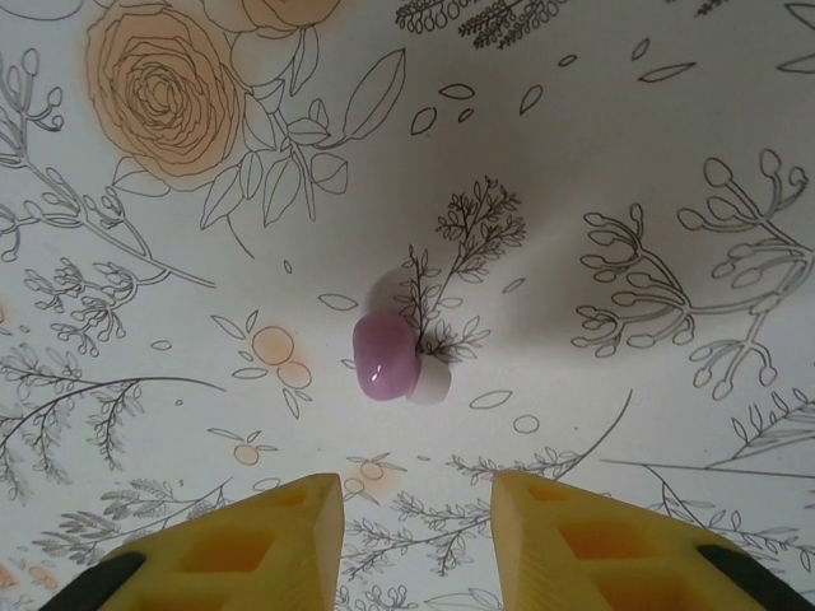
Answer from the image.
How far does the desk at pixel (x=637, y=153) sit from the loose pink earbud at pixel (x=385, y=355)? Round it.
It's about 7 centimeters.

Where along the depth axis is the desk, counting from the camera? Round it.
Roughly 9 centimeters.

What width must the gripper clear to close on the loose pink earbud? Round it.
roughly 2 centimeters

I'd like the distance from the camera to the loose pink earbud. Round it.
Close to 11 centimeters.

